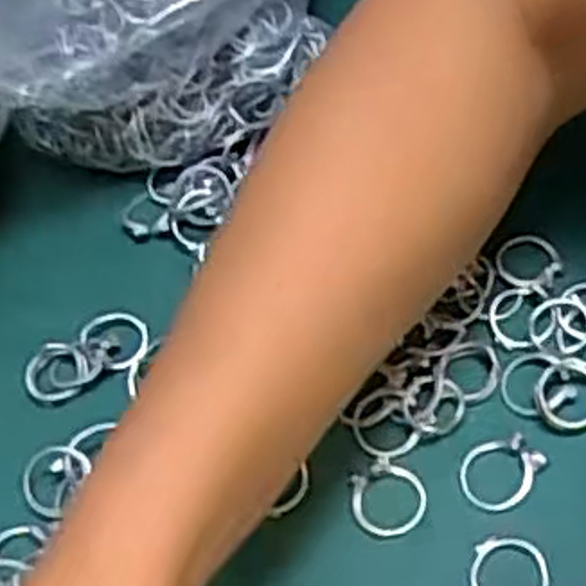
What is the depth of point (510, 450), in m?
0.32
